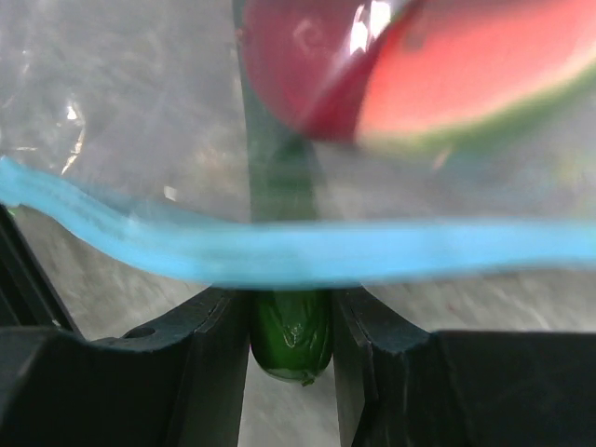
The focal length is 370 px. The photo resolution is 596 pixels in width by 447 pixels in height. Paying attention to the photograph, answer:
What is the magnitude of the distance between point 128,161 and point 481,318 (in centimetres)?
19.3

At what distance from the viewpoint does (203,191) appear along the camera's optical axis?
187 millimetres

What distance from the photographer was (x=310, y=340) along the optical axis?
0.118 meters

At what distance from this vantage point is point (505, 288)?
0.166 metres

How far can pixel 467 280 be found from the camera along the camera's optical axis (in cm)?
16.8

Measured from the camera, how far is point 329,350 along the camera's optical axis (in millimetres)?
122

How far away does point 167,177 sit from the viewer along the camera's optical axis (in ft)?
0.625

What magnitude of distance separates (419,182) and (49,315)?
0.681 ft

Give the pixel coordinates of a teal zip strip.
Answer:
(279, 251)

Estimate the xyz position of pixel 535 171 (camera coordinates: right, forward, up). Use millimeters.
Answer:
(104, 164, 23)

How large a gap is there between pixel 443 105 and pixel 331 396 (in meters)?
0.145

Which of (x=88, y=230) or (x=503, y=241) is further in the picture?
(x=88, y=230)

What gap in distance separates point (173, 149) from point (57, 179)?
0.071 m

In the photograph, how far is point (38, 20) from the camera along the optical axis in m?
0.202

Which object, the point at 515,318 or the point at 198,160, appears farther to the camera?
the point at 198,160

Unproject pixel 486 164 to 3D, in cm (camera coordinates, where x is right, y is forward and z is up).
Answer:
(8.3, 16.7, 2.6)

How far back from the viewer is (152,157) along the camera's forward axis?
192 mm
